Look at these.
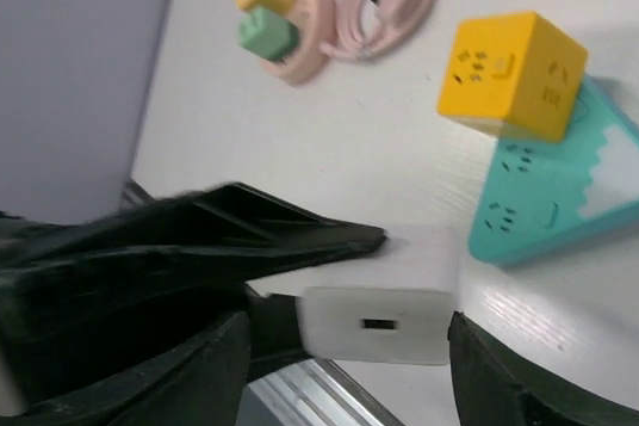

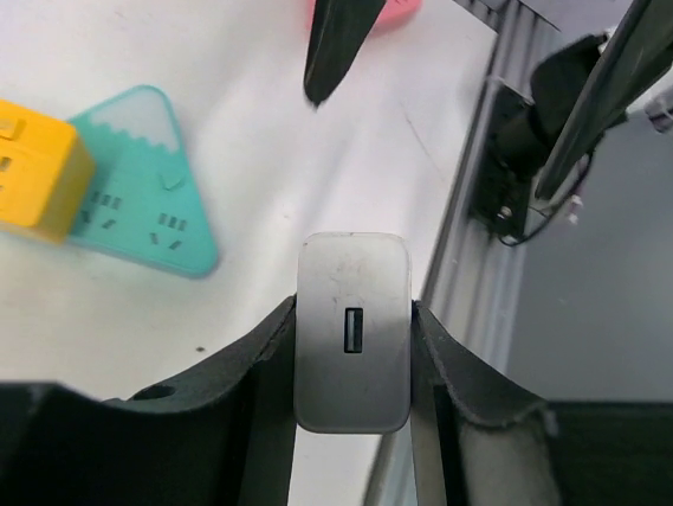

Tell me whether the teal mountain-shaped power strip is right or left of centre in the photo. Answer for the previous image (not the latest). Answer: right
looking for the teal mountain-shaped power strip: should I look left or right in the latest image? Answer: left
